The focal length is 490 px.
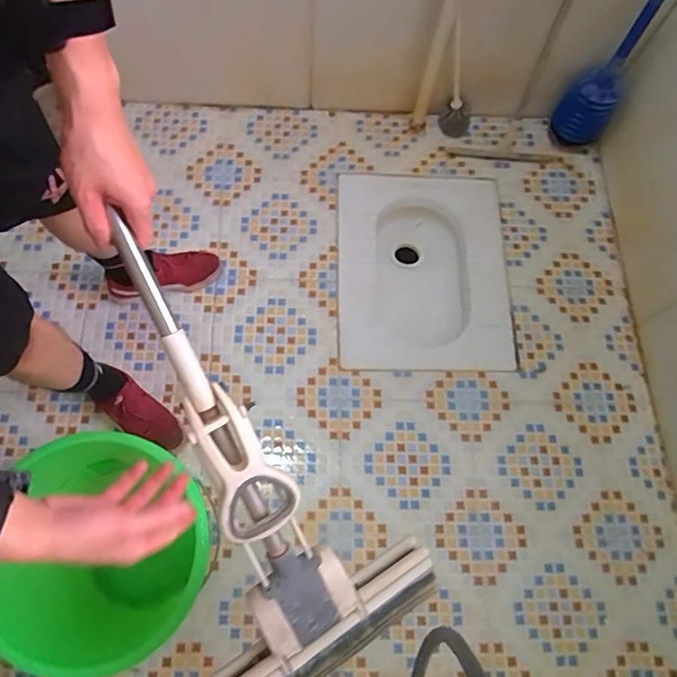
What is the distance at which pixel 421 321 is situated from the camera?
4.315ft

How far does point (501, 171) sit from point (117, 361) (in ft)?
3.604

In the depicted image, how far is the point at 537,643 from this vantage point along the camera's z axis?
97.0cm

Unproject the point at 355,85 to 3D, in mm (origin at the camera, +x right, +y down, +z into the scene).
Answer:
(40, -654, 1340)

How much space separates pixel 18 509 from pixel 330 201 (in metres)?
1.101

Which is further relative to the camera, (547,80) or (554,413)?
(547,80)

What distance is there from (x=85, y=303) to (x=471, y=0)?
108.7 centimetres

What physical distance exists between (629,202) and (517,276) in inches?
13.41

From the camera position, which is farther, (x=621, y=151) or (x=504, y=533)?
(x=621, y=151)

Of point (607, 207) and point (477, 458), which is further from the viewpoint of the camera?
point (607, 207)

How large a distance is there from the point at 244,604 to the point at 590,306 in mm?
1055

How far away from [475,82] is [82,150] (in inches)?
44.80

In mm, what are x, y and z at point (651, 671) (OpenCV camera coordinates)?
(612, 655, 952)

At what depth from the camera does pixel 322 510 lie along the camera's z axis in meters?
1.020

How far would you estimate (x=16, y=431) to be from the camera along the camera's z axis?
1015mm

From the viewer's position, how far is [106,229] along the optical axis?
1.467 ft

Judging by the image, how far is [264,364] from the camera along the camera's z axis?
1.121 metres

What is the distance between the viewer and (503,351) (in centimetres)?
121.0

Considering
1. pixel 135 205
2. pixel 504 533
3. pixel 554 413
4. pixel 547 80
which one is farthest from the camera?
pixel 547 80

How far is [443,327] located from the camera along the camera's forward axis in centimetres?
128.3

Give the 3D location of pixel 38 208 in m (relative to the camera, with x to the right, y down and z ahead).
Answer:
(-0.415, -0.177, 0.671)

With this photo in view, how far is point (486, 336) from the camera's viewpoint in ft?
4.025

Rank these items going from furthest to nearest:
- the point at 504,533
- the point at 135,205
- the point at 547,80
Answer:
the point at 547,80 → the point at 504,533 → the point at 135,205
